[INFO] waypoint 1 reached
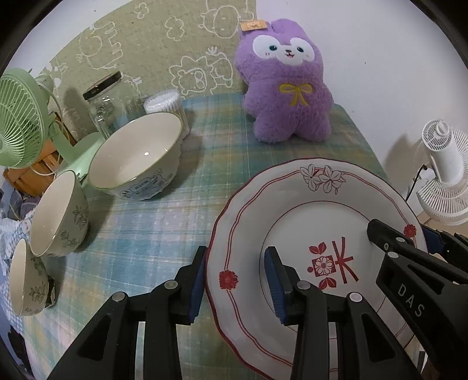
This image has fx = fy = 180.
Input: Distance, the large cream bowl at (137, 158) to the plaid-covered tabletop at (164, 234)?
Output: ~109 millimetres
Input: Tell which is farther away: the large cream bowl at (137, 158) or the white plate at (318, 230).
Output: The large cream bowl, it's more distant.
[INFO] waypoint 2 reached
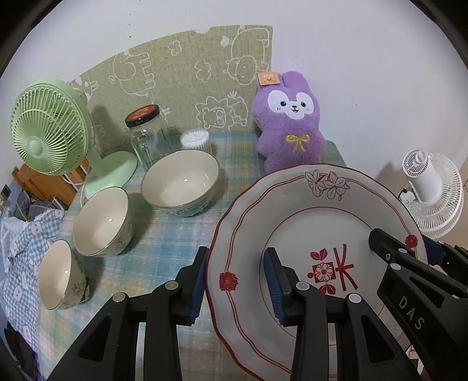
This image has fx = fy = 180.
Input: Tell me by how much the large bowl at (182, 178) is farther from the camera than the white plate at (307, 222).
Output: About 158 millimetres further away.
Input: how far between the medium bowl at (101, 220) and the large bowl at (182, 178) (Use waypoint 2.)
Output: Just about 168 millimetres.
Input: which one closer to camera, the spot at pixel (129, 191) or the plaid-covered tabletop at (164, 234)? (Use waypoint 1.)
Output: Closer: the spot at pixel (129, 191)
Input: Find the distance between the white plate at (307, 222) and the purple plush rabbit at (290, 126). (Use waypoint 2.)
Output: approx 207 millimetres
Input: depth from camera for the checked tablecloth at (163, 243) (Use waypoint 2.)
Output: The camera is 263 millimetres from the checked tablecloth at (163, 243).
